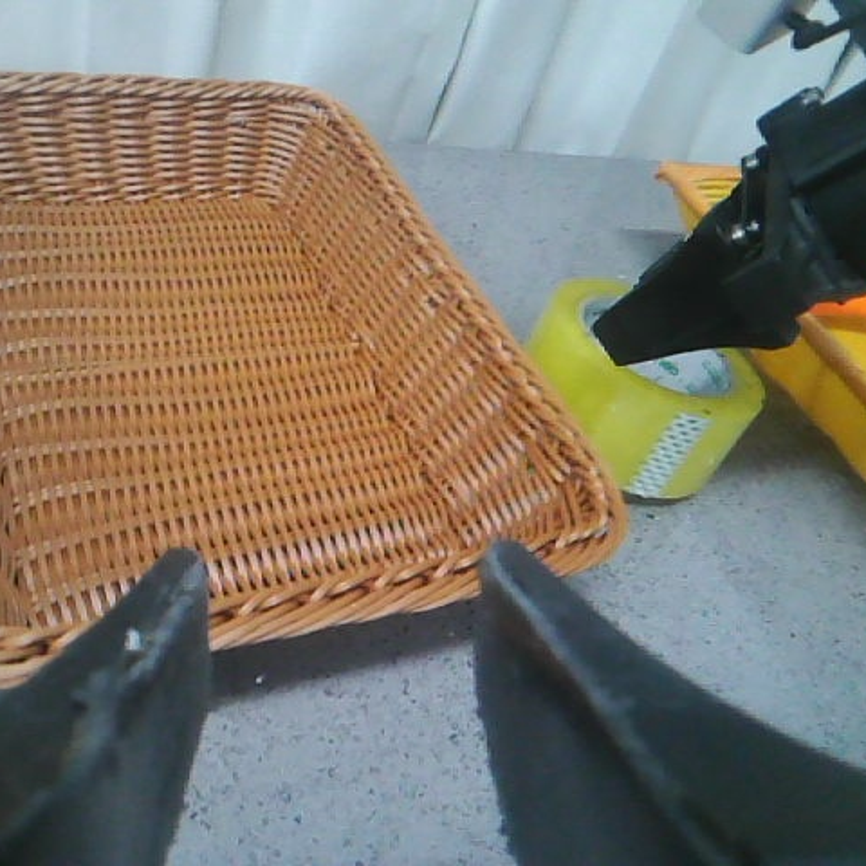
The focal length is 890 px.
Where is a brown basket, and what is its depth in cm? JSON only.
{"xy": [179, 320], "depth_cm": 41.8}
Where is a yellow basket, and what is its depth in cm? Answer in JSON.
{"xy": [852, 379], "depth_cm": 43.9}
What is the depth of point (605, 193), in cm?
65.9
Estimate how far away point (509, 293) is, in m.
0.530
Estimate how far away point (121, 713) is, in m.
0.072
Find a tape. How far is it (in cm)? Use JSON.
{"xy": [663, 419], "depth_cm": 37.4}
